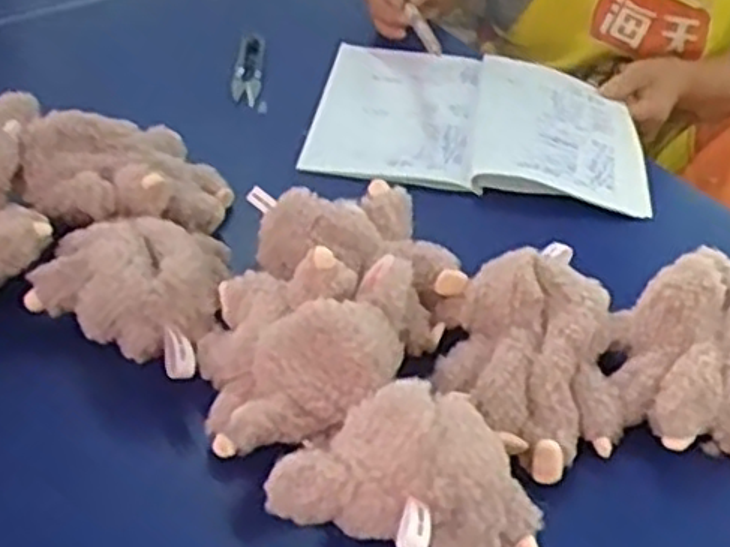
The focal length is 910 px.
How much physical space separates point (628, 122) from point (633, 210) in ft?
0.459

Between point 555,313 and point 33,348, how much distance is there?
1.004ft

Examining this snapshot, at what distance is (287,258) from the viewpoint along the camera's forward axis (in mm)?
558

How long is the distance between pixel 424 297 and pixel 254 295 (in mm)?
107

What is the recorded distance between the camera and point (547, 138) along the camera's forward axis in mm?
725

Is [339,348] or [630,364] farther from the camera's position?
[630,364]

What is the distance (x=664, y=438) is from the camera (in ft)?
1.627

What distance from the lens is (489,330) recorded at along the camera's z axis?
0.526 m

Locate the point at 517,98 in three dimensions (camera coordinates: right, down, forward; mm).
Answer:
(130, -150, 772)

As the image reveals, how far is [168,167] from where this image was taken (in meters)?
0.613

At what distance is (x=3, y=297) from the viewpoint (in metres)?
0.552

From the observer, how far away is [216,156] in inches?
49.45

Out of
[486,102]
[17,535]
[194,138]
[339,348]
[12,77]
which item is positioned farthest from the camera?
[194,138]

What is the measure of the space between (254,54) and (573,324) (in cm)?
43.8

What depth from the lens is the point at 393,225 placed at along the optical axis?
576 mm

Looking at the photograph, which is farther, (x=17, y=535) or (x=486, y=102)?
(x=486, y=102)

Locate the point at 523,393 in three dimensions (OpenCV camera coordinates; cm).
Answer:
(8.7, 6.6, 49.8)

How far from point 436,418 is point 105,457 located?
20.5cm

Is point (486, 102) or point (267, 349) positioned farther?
point (486, 102)

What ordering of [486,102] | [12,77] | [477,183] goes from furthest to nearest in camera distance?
[12,77], [486,102], [477,183]

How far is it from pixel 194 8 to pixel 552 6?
0.369m

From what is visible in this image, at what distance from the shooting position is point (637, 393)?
51.1cm

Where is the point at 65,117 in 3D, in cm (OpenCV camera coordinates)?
(-19.7, -10.3, 61.2)
